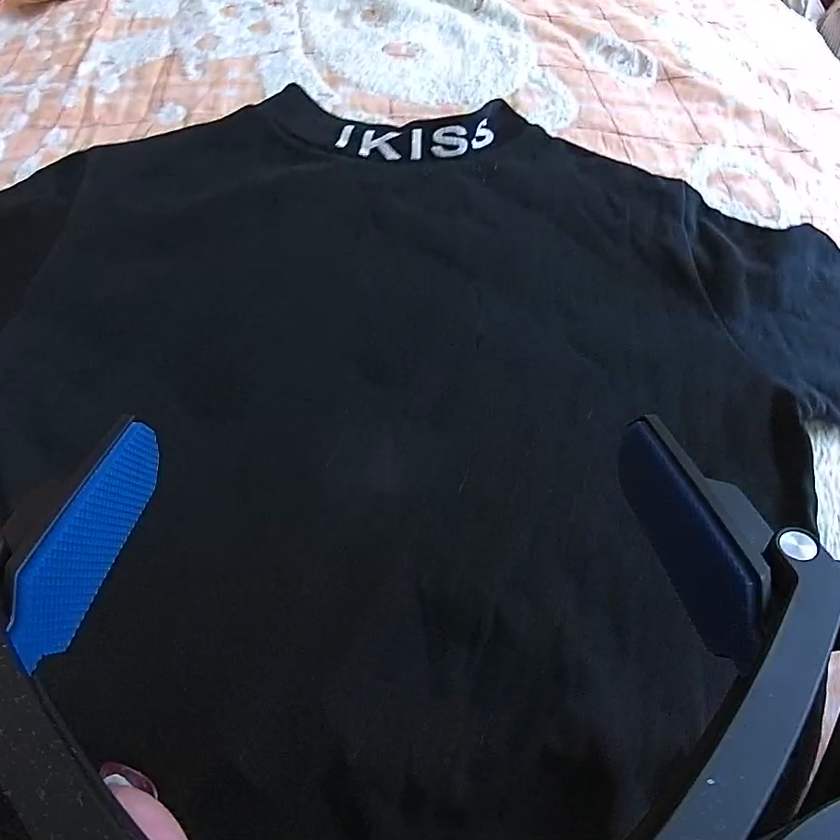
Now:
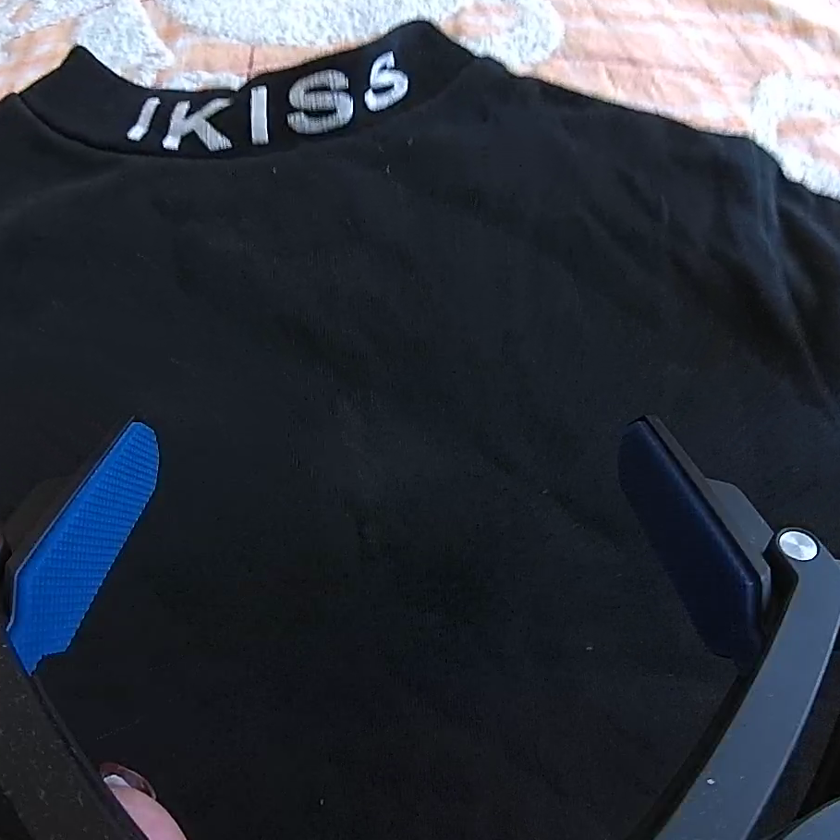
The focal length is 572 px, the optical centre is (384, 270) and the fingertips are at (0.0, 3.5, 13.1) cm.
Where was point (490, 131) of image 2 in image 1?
[536, 164]
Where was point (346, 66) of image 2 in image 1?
[465, 123]
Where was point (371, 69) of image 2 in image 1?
[477, 127]
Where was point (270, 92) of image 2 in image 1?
[422, 132]
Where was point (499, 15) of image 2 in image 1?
[539, 96]
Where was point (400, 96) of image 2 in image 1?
[490, 142]
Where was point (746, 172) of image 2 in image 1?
[677, 199]
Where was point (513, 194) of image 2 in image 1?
[547, 198]
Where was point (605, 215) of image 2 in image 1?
[595, 214]
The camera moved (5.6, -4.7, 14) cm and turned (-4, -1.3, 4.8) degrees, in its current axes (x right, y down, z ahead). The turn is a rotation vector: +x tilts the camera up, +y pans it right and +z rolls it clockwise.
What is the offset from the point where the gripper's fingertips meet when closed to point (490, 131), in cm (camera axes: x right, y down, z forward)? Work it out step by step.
Same point in image 1: (536, 164)
Lens distortion: too large to triangulate
Depth ≈ 17.3 cm
Right of the camera = (x − centre x) × depth ÷ focal length = (490 − 384) × 17.3 ÷ 572 = 3.2 cm
Down from the camera = (y − centre y) × depth ÷ focal length = (131 − 270) × 17.3 ÷ 572 = -4.2 cm
From the fingertips = (right, down, depth) − fingertips = (3.2, -4.2, 17.3) − (0.0, 3.5, 13.1) = (3.2, -7.7, 4.2) cm
Would closing now pinch that exact spot? no
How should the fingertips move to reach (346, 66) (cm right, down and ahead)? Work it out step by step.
Same point in image 1: (465, 123)
Lens distortion: small
Without the rotation = (465, 123) rotated by (4, 1.3, -4.8) degrees = (466, 72)
Shift in x = 466 − 346 = 120 px
Pixels from centre = 466 − 384 = 82 px
Depth = (focal length × move right − pixels from centre × move ahead) ÷ shift = (572 × 5.6 − 82 × 14) ÷ 120 = (3203.2 − 1148) ÷ 120 = 2055.2 ÷ 120 = 17.1 cm
Right of the camera ≈ -1.2 cm
Down from the camera ≈ -6.4 cm
From the fingertips = (right, down, depth) − fingertips = (-1.2, -6.4, 17.1) − (0.0, 3.5, 13.1) = (-1.2, -9.9, 4.0) cm
Would closing now pinch that exact spot? no
